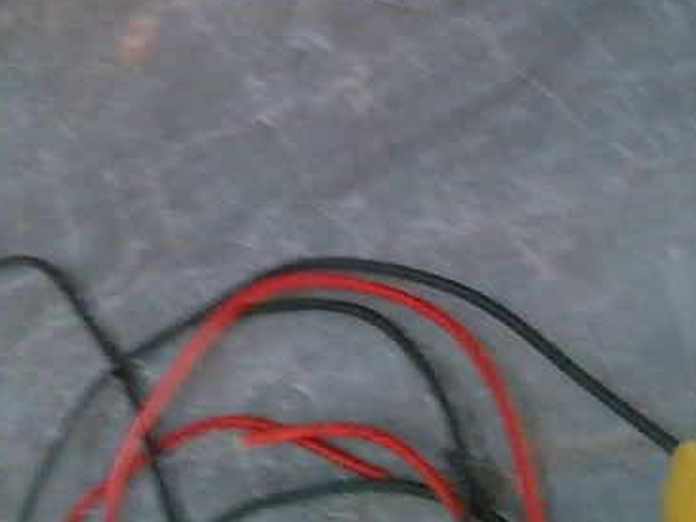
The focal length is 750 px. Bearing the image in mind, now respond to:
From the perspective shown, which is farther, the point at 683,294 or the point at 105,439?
the point at 105,439

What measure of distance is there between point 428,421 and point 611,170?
0.075 meters

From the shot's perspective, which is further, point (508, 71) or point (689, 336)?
point (508, 71)

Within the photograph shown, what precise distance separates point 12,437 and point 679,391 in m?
0.195

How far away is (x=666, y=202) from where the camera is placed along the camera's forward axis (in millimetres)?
173

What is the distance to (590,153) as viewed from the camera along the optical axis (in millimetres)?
181

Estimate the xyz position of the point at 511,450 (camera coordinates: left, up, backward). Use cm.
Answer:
(-3.6, -4.1, -17.0)

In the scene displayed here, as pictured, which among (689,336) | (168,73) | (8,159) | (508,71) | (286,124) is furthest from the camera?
(8,159)

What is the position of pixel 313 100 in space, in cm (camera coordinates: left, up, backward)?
(1.0, 4.7, -21.3)

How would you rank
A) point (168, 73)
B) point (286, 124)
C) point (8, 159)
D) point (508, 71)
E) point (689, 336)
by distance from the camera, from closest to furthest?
point (689, 336), point (508, 71), point (286, 124), point (168, 73), point (8, 159)

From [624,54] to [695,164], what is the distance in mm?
32

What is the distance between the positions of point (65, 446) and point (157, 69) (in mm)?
122

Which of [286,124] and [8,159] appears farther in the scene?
[8,159]

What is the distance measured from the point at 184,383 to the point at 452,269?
85 millimetres

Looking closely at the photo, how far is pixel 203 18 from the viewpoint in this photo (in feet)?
0.766

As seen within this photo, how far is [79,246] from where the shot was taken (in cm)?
23.9

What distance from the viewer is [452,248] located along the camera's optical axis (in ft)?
0.628

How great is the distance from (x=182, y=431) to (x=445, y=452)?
0.247 ft

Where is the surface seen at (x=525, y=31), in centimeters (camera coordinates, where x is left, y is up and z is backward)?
(-4.6, 6.0, -19.2)

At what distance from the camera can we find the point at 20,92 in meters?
0.261

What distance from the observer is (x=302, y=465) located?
0.653 ft

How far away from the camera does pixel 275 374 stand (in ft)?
0.675

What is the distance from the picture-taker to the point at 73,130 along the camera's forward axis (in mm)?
248
